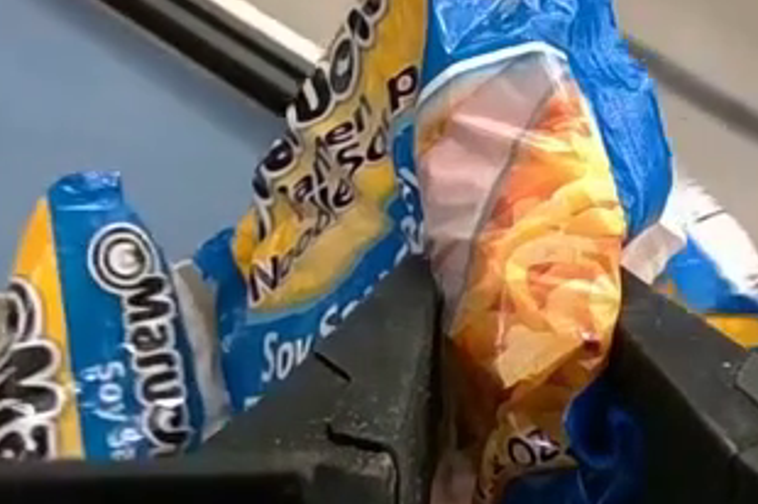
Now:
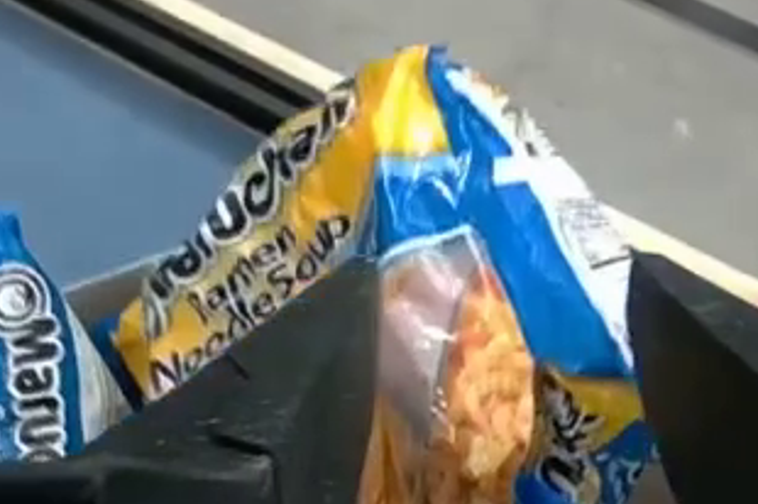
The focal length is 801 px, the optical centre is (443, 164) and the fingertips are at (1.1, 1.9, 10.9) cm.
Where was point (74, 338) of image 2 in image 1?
[180, 297]
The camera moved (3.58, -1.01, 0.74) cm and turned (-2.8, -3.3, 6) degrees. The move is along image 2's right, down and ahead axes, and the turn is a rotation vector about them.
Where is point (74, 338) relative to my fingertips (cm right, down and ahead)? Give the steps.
Same point in image 1: (180, 297)
Lens distortion: small
Corrected for the turn = (180, 297) rotated by (2.8, 3.3, -6) degrees = (245, 279)
Disparity in x = 245 - 74 = 171 px
Pixels from centre = 245 - 443 = -198 px
Depth = (focal length · move right - pixels from centre · move ahead) / disparity = (801 · 3.58 - (-198) · 0.74) / 171 = (2867.58 - (-146.52)) / 171 = 3014.1 / 171 = 17.6 cm
Right of the camera = (x - centre x) · depth / focal length = (74 - 443) · 17.6 / 801 = -8.1 cm
Down from the camera = (y - centre y) · depth / focal length = (338 - 164) · 17.6 / 801 = 3.8 cm
Offset = (right, down, depth) - fingertips = (-8.1, 3.8, 17.6) - (1.1, 1.9, 10.9) = (-9.2, 1.9, 6.7) cm
Is that point where the fingertips would close? no
